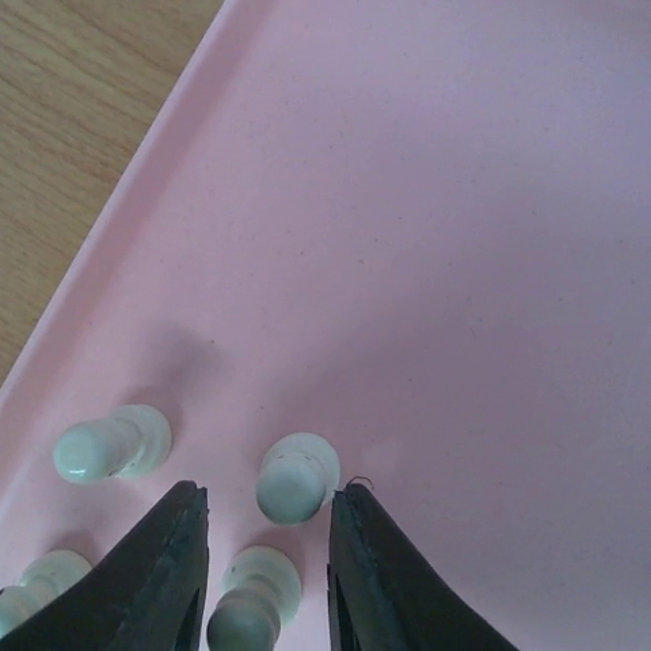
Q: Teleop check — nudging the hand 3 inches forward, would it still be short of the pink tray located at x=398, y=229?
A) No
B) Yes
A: A
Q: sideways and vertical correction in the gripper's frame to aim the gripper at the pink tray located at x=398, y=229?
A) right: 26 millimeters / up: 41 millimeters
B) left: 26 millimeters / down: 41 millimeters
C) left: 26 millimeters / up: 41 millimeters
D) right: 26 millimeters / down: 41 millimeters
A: A
